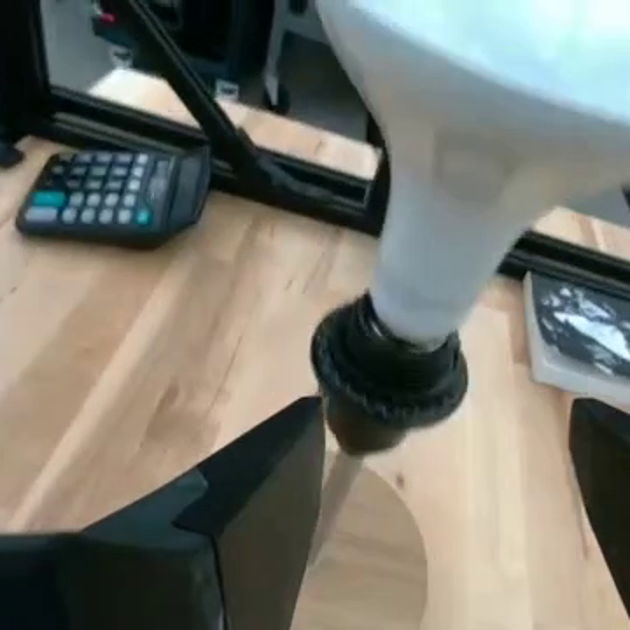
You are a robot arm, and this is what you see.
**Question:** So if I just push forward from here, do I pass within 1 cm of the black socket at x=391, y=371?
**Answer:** Nope.

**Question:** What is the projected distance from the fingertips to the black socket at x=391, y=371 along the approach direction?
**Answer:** 58 mm ahead.

